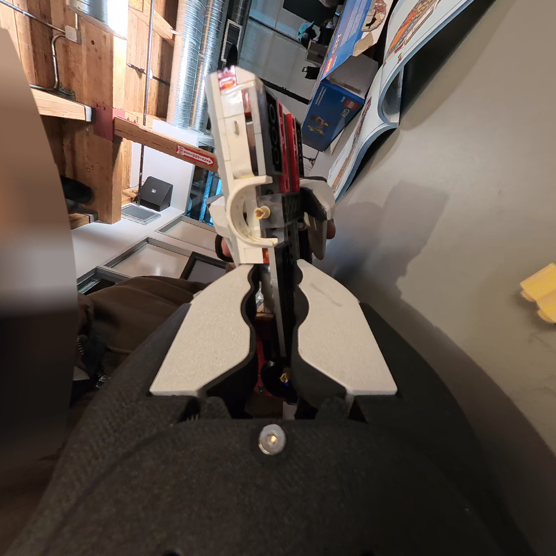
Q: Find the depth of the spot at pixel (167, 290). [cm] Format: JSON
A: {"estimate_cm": 37.9}
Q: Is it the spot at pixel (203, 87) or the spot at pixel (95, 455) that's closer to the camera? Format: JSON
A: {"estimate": "spot at pixel (95, 455)"}
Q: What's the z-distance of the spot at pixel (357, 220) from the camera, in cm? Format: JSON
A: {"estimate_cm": 24.5}
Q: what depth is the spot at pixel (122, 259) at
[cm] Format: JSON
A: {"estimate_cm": 285.0}
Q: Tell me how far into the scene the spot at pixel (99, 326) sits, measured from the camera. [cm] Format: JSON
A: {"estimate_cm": 29.5}
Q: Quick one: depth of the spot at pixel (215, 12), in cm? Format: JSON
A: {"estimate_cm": 385.1}
